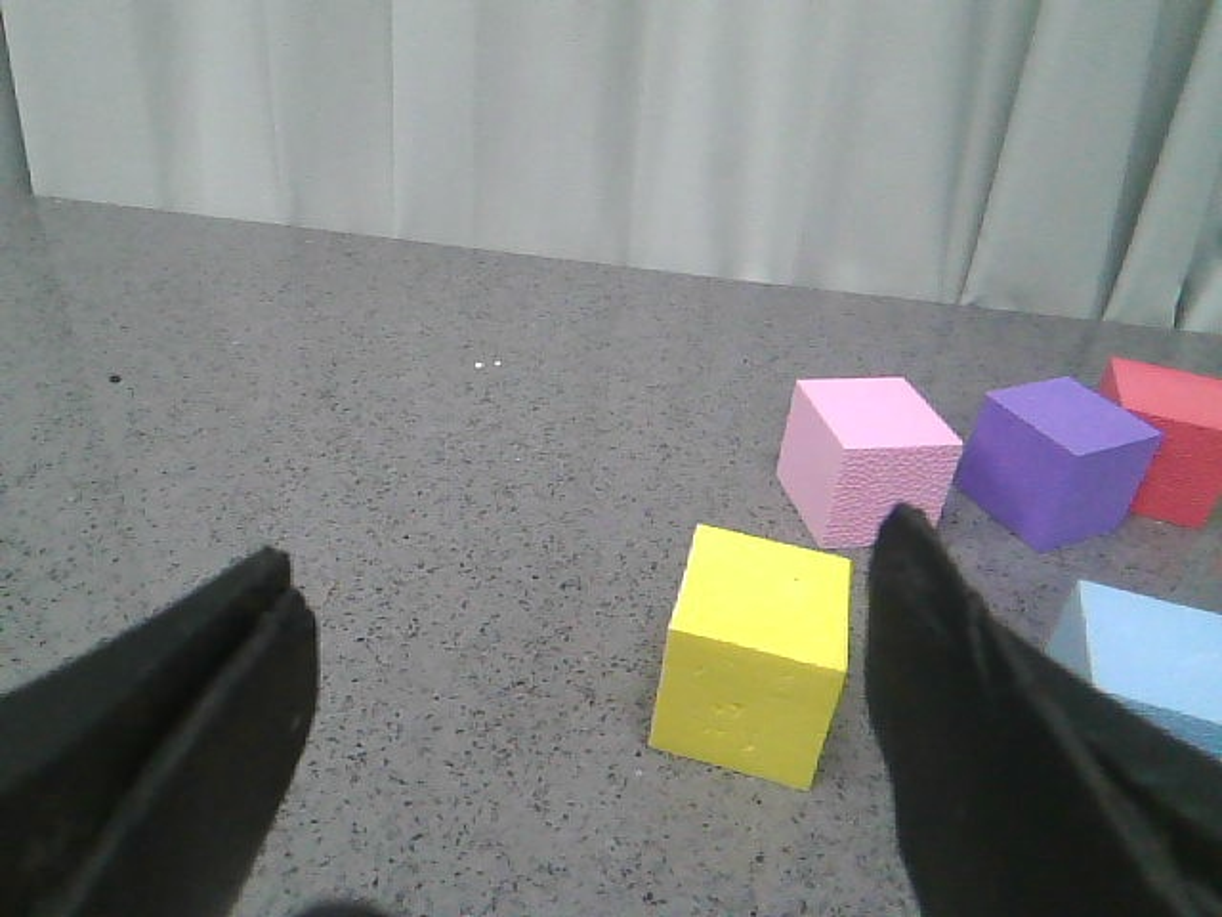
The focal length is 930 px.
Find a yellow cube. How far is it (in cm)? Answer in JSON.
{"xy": [757, 635], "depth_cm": 31.7}
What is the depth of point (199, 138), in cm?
71.7
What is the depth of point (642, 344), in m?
0.621
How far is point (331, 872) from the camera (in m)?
0.299
